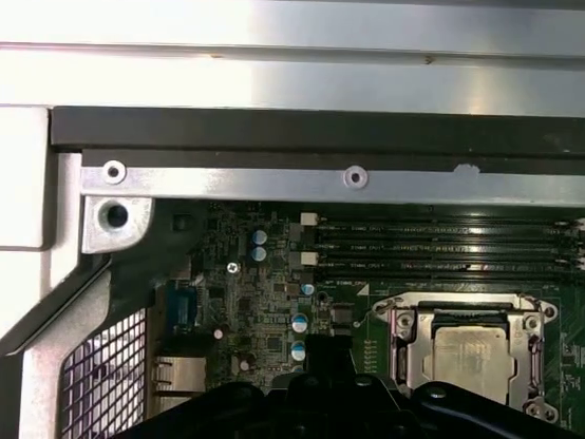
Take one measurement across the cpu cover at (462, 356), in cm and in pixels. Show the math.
Real span ≈ 8.3 cm
Endpoints: (389, 355), (543, 358)
Span in the image = √((543 - 389)² + (358 - 355)²) = 154 px
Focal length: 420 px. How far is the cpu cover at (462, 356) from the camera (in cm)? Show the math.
Depth = focal length · real span / span in the image = 420 · 8.3 / 154 = 22.6 cm
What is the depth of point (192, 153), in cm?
8.6
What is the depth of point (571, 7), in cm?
26.7
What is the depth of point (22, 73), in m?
0.26
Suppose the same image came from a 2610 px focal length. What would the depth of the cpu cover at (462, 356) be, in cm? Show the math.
Depth = focal length · real span / span in the image = 2610 · 8.3 / 154 = 140.7 cm
